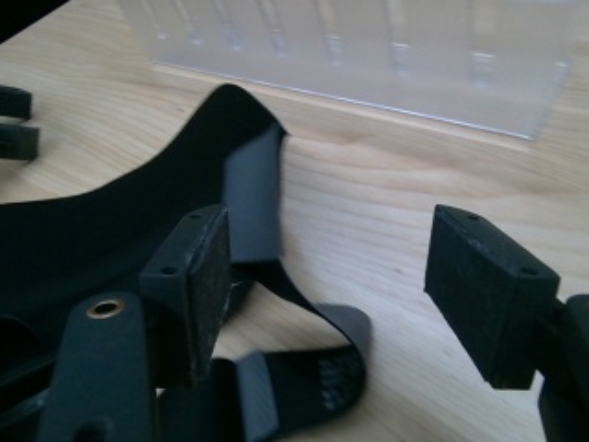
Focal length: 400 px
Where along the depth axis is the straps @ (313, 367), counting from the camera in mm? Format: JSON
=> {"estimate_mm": 142}
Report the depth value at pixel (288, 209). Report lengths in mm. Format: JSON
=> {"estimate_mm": 199}
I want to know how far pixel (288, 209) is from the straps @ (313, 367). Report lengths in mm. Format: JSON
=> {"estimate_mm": 82}
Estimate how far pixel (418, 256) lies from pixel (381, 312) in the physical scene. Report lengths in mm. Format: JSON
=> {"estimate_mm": 29}
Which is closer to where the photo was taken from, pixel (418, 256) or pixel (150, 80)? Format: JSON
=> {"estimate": "pixel (418, 256)"}
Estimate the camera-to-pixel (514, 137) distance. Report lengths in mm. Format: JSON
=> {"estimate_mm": 195}
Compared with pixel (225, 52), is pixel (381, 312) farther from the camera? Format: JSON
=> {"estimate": false}
